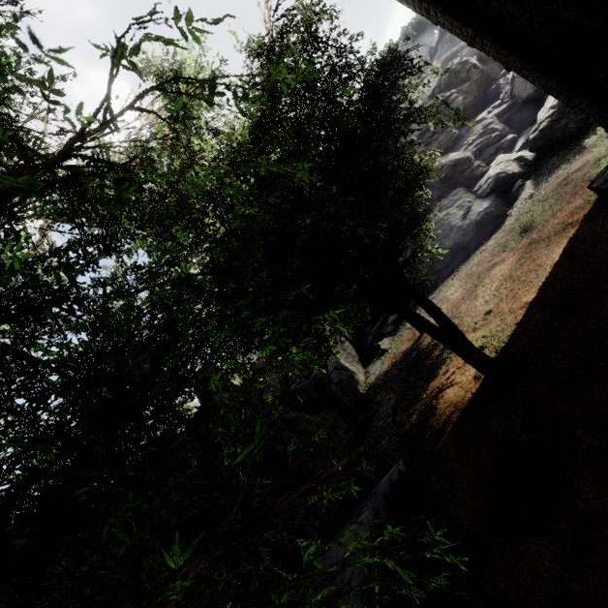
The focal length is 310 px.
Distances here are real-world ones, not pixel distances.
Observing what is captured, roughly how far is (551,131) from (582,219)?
9310 mm

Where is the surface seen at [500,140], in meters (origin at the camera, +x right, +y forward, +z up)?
(13.41, 21.36, 11.14)

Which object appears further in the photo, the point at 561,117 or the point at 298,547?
the point at 561,117

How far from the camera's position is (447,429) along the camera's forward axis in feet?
29.2

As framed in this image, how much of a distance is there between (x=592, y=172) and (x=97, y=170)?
54.1 feet

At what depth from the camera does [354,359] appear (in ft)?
71.9

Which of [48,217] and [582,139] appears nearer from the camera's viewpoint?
[48,217]

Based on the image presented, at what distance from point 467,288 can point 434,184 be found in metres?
11.6

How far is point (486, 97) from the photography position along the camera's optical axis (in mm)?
24084

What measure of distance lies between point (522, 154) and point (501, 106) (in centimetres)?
633

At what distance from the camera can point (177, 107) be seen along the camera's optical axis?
1.16 metres

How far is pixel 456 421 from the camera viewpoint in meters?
8.84

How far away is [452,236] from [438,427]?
47.4 feet

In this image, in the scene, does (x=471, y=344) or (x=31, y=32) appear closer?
(x=31, y=32)

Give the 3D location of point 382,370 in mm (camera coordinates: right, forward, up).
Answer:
(4540, 17863, -3852)

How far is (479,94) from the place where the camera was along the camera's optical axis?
2404 centimetres

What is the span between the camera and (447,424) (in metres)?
9.09

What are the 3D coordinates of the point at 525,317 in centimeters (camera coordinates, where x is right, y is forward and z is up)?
(673, 946, -41)

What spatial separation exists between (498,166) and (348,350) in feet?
48.9

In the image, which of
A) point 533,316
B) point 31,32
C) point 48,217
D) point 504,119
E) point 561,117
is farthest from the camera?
point 504,119

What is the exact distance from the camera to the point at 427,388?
38.4 feet

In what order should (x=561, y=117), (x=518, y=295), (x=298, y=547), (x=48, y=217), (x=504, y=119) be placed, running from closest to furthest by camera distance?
(x=48, y=217), (x=298, y=547), (x=518, y=295), (x=561, y=117), (x=504, y=119)

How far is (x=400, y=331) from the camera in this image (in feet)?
67.5
